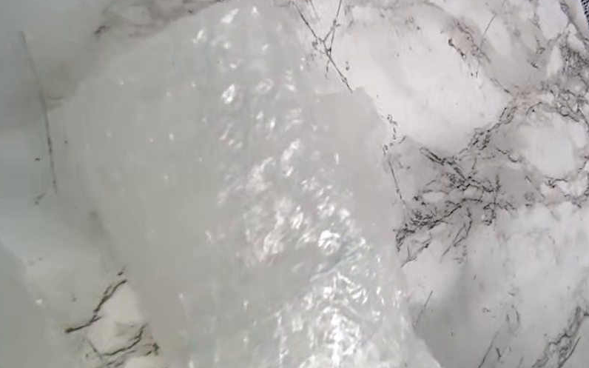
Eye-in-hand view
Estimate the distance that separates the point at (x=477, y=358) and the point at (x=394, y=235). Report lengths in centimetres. about 9.2 centimetres
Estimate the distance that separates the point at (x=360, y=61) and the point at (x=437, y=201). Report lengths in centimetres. about 8.8 centimetres
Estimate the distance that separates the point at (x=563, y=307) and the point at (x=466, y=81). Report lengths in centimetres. about 17.3 centimetres
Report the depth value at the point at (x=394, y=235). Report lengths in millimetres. about 263 millimetres
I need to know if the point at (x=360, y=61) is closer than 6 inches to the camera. no
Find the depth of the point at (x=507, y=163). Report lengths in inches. about 13.2 inches
